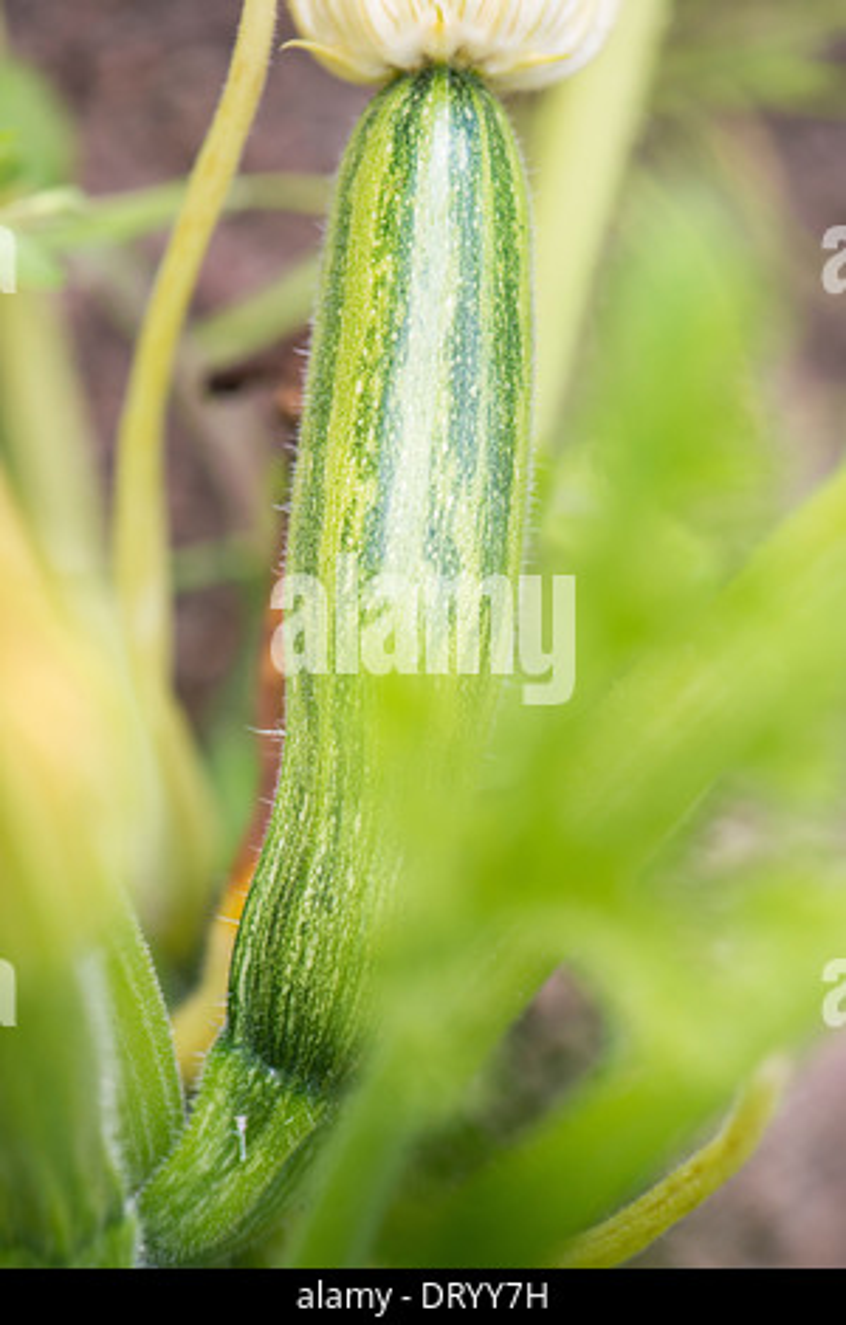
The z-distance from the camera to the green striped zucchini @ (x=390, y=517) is 37.0 cm.
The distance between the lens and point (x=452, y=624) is 36.6 cm.
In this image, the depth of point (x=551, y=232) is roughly 50.6 cm.
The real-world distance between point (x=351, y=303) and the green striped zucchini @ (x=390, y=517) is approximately 3.7 cm.
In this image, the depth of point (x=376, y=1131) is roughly 31.2 cm.
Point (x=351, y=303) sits 37.7 cm from the camera.
